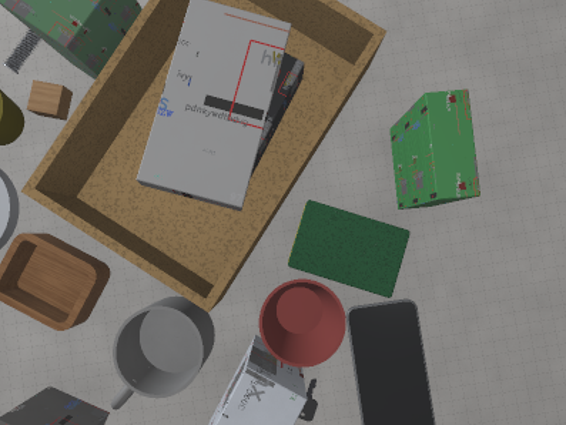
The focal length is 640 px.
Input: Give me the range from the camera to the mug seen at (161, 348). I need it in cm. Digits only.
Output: 67.7
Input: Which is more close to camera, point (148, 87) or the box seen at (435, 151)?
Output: box seen at (435, 151)
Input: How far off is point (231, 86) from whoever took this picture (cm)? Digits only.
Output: 58.2
